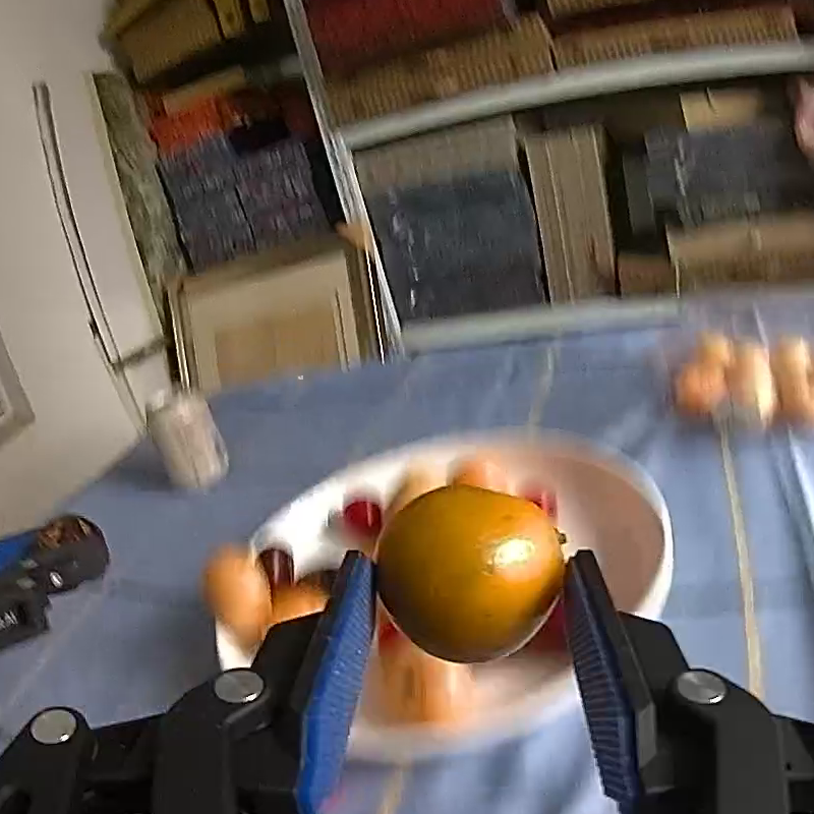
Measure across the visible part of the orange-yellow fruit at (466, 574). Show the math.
True size: about 3.7 cm
Edges: (445, 661), (489, 488)
Size in pixels = sqrt((489 - 445)^2 + (661 - 488)^2) = 179 px
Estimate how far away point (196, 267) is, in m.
1.715
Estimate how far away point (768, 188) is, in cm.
116.2
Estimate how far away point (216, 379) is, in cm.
162.6
